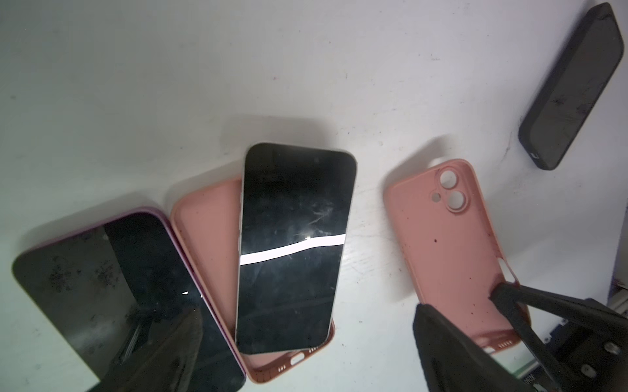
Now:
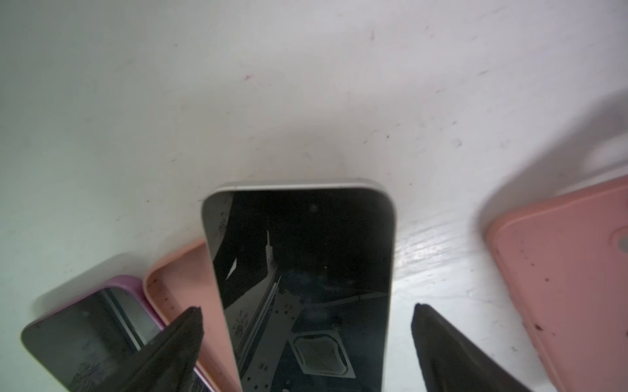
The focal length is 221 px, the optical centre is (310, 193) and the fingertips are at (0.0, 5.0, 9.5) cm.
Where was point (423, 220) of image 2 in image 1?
[361, 186]
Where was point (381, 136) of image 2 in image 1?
[345, 132]
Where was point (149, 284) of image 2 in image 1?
[172, 215]
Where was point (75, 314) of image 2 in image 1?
[92, 238]
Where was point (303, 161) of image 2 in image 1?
[299, 137]
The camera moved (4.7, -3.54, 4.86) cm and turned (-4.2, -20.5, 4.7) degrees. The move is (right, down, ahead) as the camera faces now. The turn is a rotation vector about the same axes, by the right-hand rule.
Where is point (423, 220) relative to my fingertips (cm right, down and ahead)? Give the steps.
In image 1: (361, 186)
Lens distortion: small
Without the rotation = (361, 186) rotated by (4.2, 20.5, -4.7) degrees = (455, 158)
Shift in y = 158 − 220 = -62 px
Pixels from centre = 158 − 193 = -35 px
Depth = (focal length × move down − pixels from centre × move ahead) ÷ shift = (221 × (-3.54) − (-35) × 4.86) ÷ (-62) = (-782.34 − (-170.1)) ÷ (-62) = -612.24 ÷ (-62) = 9.9 cm
Right of the camera = (x − centre x) × depth ÷ focal length = (423 − 310) × 9.9 ÷ 221 = 5.1 cm
Down from the camera = (y − centre y) × depth ÷ focal length = (220 − 193) × 9.9 ÷ 221 = 1.2 cm
Offset = (right, down, depth) − fingertips = (5.1, 1.2, 9.9) − (0.0, 5.0, 9.5) = (5.1, -3.8, 0.4) cm
Between the fingers? no
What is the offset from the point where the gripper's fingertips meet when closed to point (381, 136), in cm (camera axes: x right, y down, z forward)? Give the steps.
In image 1: (345, 132)
Lens distortion: small
Without the rotation = (345, 132) rotated by (4.2, 20.5, -4.7) degrees = (430, 98)
Shift in x = 430 − 381 = 49 px
Pixels from centre = 430 − 310 = 120 px
Depth = (focal length × move right − pixels from centre × move ahead) ÷ shift = (221 × 4.7 − 120 × 4.86) ÷ 49 = (1038.7 − 583.2) ÷ 49 = 455.5 ÷ 49 = 9.3 cm
Right of the camera = (x − centre x) × depth ÷ focal length = (381 − 310) × 9.3 ÷ 221 = 3.0 cm
Down from the camera = (y − centre y) × depth ÷ focal length = (136 − 193) × 9.3 ÷ 221 = -2.4 cm
Offset = (right, down, depth) − fingertips = (3.0, -2.4, 9.3) − (0.0, 5.0, 9.5) = (3.0, -7.4, -0.2) cm
Between the fingers? no
